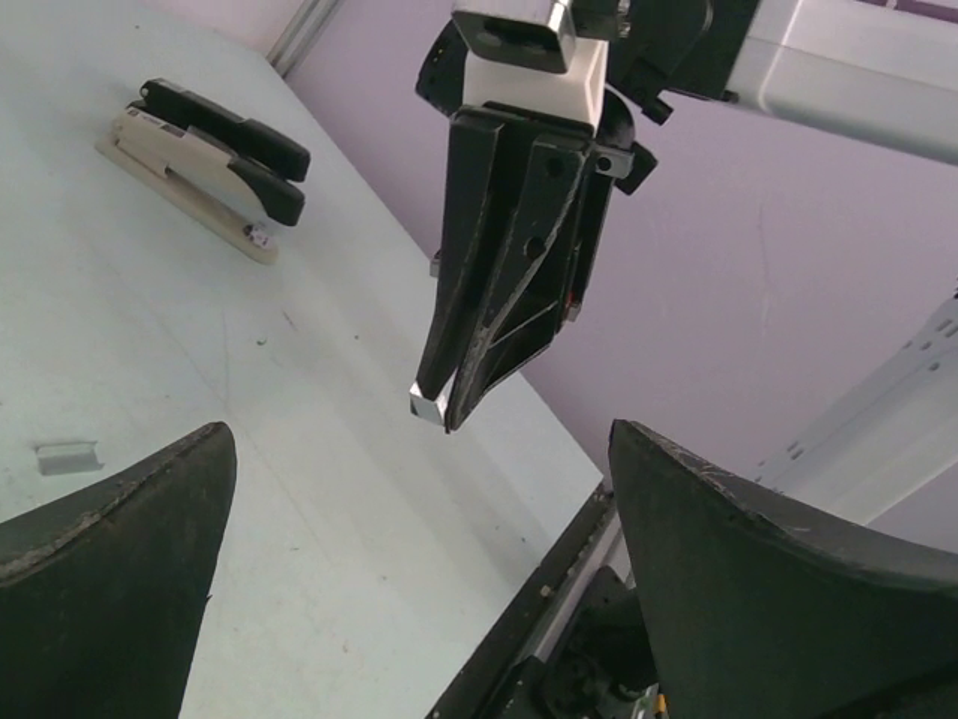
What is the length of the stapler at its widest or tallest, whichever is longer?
about 0.145 meters

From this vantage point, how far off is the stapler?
about 0.481 meters

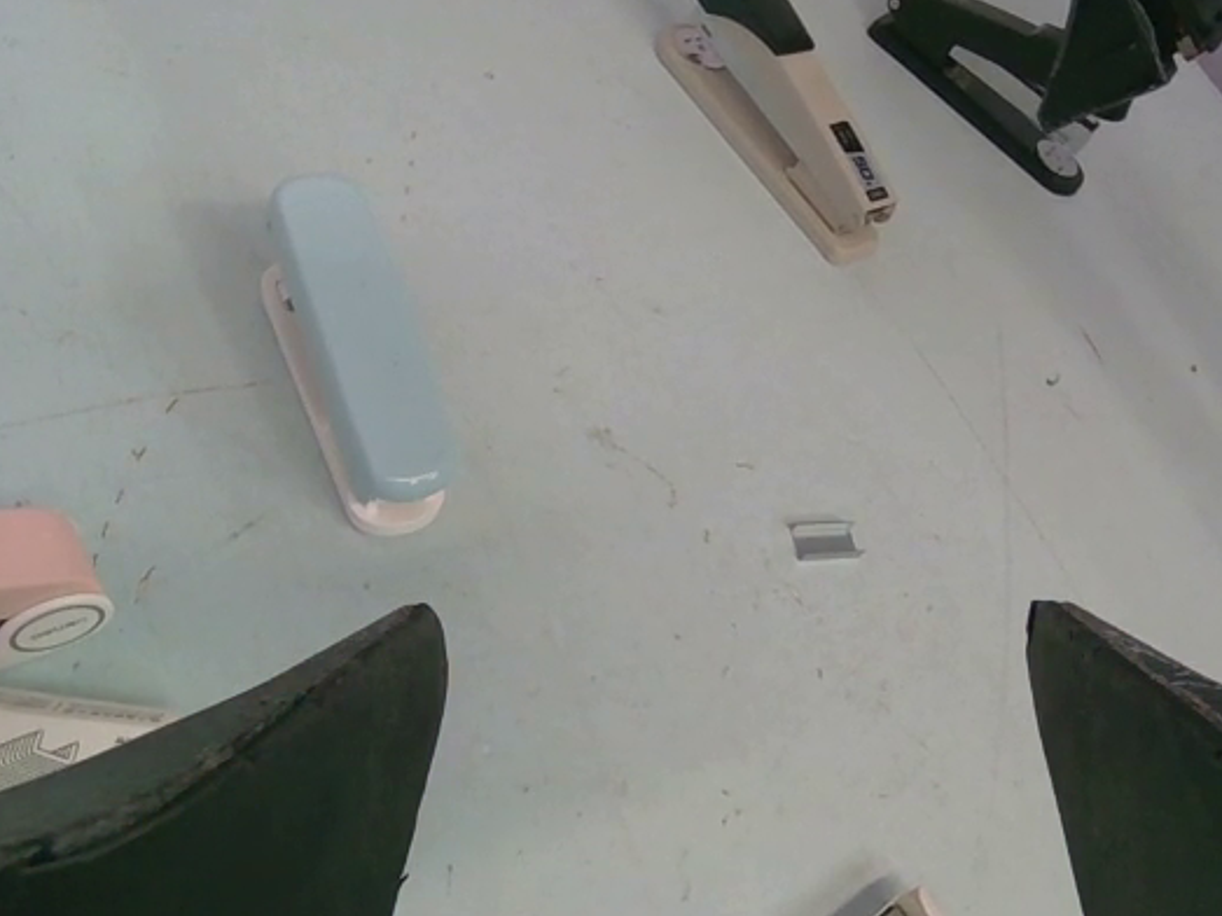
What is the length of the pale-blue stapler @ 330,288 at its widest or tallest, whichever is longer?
about 0.110 meters

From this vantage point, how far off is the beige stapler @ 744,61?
about 0.462 meters

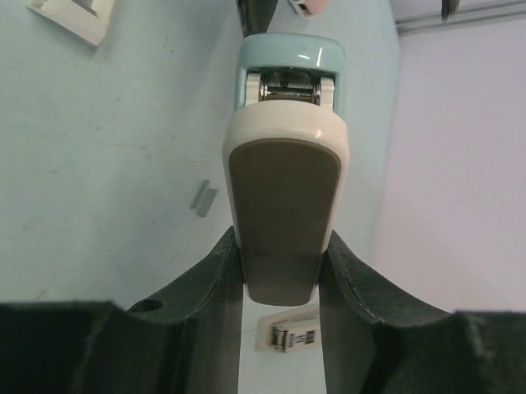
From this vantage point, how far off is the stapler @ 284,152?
about 0.078 meters

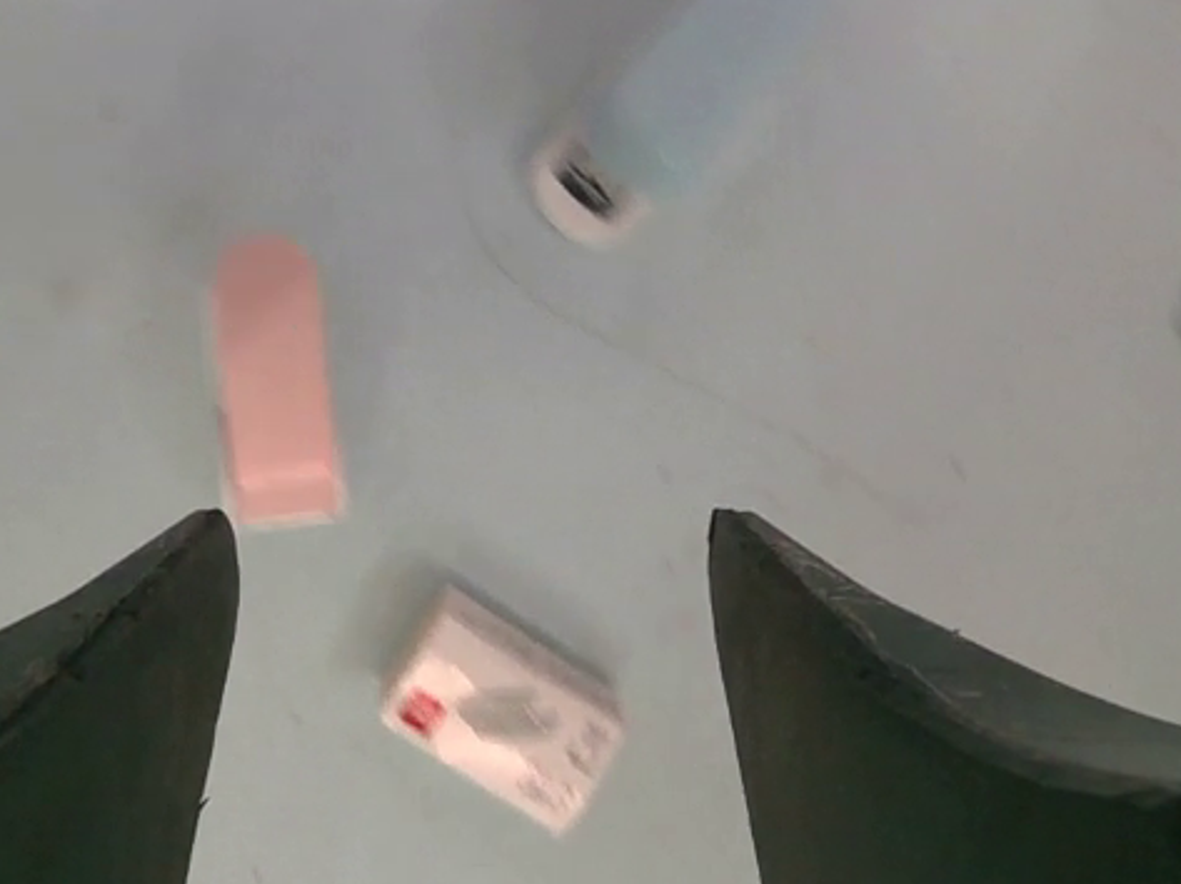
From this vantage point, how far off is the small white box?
about 0.251 meters

